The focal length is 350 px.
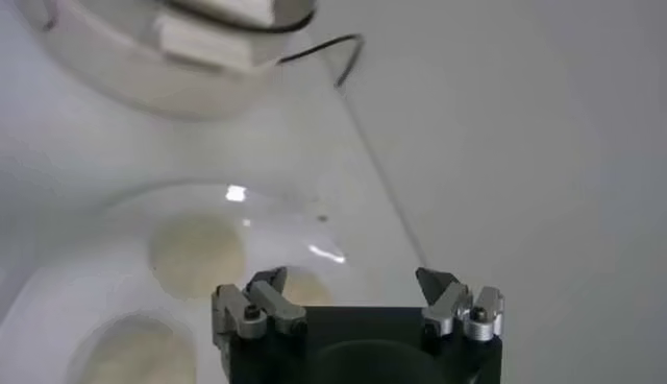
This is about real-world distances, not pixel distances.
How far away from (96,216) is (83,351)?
4.29 inches

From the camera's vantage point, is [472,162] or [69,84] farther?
[472,162]

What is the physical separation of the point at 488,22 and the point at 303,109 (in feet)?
0.857

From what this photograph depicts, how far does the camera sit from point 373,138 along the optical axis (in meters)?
0.553

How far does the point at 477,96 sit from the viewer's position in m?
0.443

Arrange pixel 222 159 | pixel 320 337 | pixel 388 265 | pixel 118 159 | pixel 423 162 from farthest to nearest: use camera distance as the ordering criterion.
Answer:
pixel 423 162, pixel 388 265, pixel 222 159, pixel 118 159, pixel 320 337

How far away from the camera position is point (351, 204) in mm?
457

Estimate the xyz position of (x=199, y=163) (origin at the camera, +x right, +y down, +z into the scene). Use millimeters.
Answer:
(-148, -35, 369)

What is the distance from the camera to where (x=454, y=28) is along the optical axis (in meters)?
0.463

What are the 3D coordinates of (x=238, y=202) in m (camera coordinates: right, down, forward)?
(-0.103, 0.007, 0.360)

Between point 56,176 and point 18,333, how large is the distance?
5.08 inches

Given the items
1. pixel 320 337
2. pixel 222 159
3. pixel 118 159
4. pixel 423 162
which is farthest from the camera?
pixel 423 162

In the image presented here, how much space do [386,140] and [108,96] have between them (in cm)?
37.4

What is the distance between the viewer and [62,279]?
248mm

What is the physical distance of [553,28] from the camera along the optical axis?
367 mm

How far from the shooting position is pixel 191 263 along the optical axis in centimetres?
31.4

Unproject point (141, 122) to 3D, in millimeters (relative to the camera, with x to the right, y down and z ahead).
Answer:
(-203, -76, 355)

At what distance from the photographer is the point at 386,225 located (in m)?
0.472

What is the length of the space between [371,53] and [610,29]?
1.081 feet

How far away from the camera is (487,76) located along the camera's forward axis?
0.430 meters

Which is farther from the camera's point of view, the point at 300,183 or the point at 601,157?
the point at 300,183

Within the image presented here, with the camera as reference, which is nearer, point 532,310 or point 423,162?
point 532,310

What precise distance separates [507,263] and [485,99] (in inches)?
8.15
